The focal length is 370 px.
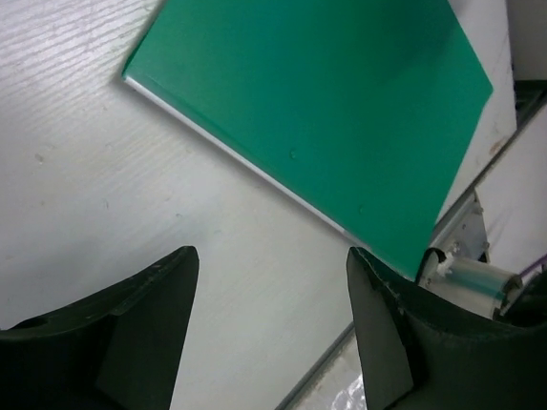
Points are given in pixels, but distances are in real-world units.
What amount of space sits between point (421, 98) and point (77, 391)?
34.6cm

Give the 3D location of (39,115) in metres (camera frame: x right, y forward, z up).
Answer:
(-0.110, 0.179, 0.042)

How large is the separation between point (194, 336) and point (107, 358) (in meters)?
0.188

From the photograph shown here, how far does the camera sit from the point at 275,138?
25.1cm

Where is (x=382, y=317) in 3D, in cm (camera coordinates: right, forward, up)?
(2.8, 9.5, -2.9)

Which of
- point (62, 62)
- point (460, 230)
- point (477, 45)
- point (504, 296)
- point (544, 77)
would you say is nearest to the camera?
point (62, 62)

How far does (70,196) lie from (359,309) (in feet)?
0.509

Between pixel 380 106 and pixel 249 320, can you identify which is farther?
pixel 380 106

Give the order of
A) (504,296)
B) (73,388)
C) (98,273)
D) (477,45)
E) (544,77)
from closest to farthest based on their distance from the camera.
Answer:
(73,388)
(98,273)
(504,296)
(477,45)
(544,77)

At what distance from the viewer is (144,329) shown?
0.097 metres

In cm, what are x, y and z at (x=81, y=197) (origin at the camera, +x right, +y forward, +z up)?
(-10.0, 19.7, 0.4)

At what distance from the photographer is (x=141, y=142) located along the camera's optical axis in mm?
209

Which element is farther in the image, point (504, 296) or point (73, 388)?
point (504, 296)

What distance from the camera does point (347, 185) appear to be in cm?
29.8

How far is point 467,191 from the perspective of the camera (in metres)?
0.435

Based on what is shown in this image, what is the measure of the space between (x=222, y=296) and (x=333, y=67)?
0.182 m

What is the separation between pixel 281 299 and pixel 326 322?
64mm

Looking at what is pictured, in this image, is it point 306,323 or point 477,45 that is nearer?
point 306,323

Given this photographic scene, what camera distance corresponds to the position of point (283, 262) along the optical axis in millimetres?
288

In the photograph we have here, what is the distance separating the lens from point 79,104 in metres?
0.188

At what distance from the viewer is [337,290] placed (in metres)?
0.333

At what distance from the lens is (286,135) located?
25.6cm

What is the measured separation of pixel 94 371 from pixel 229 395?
0.242 m
